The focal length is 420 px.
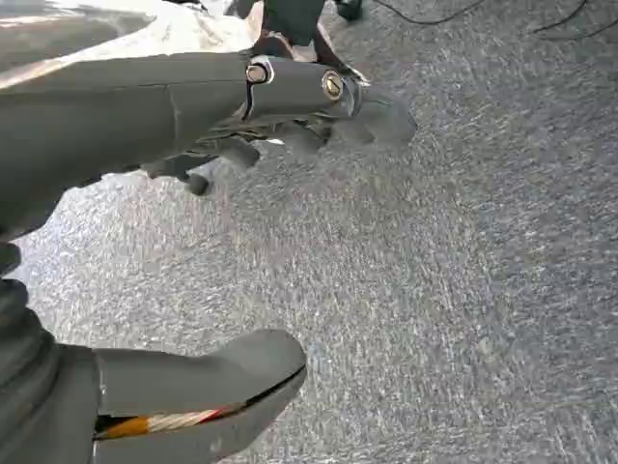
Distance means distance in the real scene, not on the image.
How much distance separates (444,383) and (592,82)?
0.504 metres

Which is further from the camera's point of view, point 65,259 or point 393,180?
point 65,259

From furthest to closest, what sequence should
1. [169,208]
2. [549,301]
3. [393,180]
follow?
1. [169,208]
2. [393,180]
3. [549,301]

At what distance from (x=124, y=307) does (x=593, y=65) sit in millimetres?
1013

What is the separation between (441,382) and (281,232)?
39.3 centimetres

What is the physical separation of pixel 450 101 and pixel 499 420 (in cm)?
51.4

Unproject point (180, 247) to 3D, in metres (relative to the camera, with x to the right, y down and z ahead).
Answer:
(-0.289, 0.036, 0.925)

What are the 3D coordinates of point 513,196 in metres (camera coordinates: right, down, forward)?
(0.306, -0.053, 0.620)

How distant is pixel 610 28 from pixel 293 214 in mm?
603

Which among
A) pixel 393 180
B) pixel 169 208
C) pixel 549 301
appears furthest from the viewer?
pixel 169 208

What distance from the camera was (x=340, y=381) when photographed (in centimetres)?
64.8

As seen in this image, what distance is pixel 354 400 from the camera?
0.626 metres

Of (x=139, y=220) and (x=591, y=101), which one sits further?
(x=139, y=220)

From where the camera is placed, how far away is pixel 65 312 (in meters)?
1.042

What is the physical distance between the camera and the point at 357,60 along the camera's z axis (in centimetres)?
87.9

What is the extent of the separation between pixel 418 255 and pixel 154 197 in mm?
685

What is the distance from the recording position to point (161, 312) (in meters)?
0.883

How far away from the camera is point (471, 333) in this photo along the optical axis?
1.904ft

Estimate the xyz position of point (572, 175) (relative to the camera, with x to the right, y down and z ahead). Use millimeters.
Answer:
(377, -81, 591)

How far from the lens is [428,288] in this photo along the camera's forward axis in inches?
24.88

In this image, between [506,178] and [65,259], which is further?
[65,259]

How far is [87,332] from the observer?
0.975m

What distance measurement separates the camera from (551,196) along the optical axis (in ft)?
1.947
